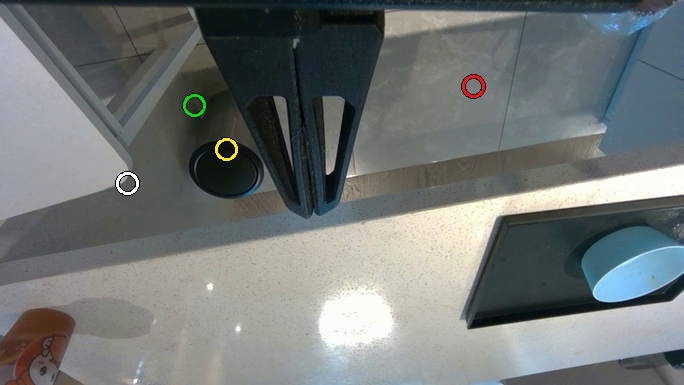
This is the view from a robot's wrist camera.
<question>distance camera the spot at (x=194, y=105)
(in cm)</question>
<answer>112.0</answer>
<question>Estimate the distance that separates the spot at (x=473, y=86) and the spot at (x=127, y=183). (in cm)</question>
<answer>109.5</answer>
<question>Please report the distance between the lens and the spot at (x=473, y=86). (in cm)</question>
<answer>120.5</answer>
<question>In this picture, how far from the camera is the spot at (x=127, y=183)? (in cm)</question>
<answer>71.2</answer>
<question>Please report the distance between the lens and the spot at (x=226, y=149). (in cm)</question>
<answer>92.1</answer>
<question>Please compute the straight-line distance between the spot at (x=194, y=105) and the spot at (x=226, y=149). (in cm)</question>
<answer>31.2</answer>
